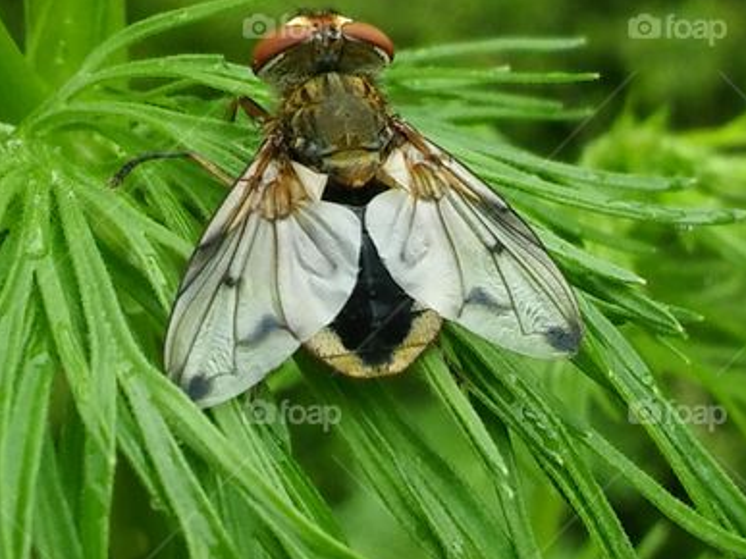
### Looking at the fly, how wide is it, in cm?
1.1 cm

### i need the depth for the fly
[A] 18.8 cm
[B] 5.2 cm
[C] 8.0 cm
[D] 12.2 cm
C

